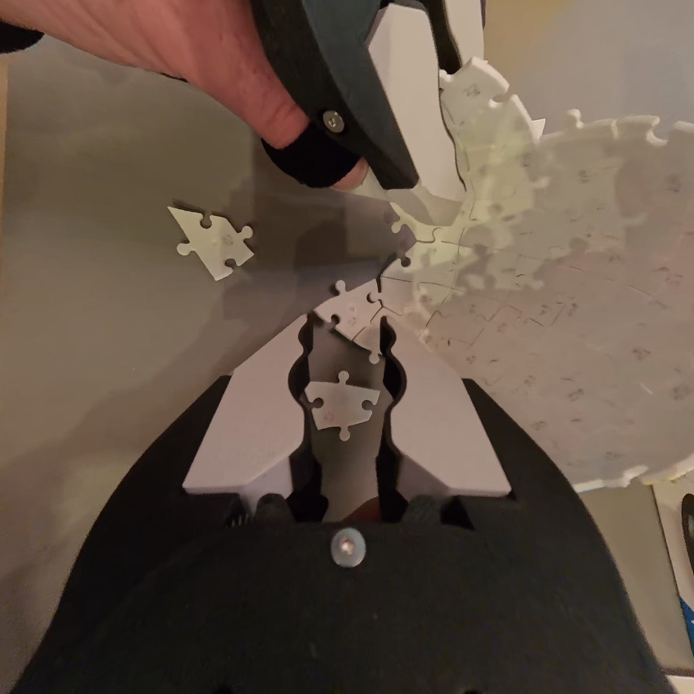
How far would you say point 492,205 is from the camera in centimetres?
13.4

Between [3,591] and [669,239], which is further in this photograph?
[3,591]

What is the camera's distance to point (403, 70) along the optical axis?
7.7cm

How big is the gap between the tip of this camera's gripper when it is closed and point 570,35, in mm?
264

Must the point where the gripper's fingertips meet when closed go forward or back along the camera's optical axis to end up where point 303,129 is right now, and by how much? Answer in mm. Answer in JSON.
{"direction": "back", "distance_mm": 66}

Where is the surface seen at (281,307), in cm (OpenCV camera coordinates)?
(-3.4, -2.1, 15.3)

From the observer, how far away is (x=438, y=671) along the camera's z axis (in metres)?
0.038

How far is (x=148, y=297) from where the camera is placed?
14.0 cm

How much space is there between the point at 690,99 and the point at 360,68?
0.333 m

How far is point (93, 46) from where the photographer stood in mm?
73

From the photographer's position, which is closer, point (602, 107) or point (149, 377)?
point (149, 377)

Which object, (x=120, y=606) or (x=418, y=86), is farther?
(x=418, y=86)

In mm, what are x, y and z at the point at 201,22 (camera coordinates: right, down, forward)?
(-33, -74, 66)

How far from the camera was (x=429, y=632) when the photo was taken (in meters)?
0.041

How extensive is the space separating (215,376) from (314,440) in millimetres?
60

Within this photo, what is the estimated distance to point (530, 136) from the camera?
106 mm

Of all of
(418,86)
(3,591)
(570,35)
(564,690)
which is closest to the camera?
(564,690)

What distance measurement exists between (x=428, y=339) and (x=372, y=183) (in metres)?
0.083

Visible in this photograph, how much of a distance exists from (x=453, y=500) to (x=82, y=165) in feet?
0.673

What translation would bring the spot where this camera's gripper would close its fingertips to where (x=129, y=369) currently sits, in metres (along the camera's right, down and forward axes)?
(-0.102, 0.025, -0.016)

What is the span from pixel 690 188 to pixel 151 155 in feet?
0.708

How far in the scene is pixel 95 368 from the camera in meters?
0.133

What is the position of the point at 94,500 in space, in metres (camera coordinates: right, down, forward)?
(-0.112, 0.068, 0.129)

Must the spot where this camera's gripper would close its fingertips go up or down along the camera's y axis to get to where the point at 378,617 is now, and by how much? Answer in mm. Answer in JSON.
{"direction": "down", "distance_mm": 54}

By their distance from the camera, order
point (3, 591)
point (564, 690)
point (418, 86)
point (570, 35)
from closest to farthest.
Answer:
point (564, 690)
point (418, 86)
point (3, 591)
point (570, 35)

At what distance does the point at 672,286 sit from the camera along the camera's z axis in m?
0.098
